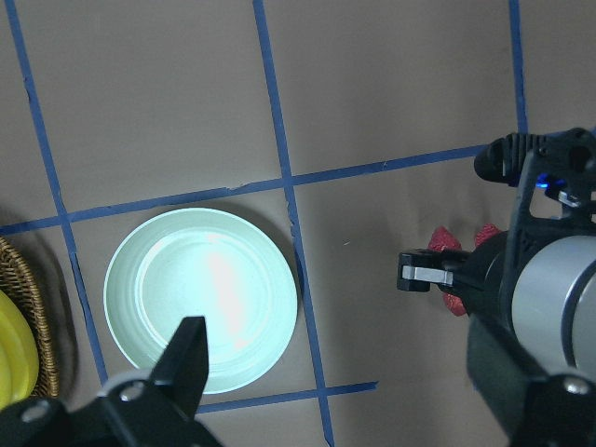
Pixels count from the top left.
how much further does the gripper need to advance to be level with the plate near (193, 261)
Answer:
28.7 cm
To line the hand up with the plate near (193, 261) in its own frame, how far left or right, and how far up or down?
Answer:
13.5 cm to the left, then 6.3 cm down
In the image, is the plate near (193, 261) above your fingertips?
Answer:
yes
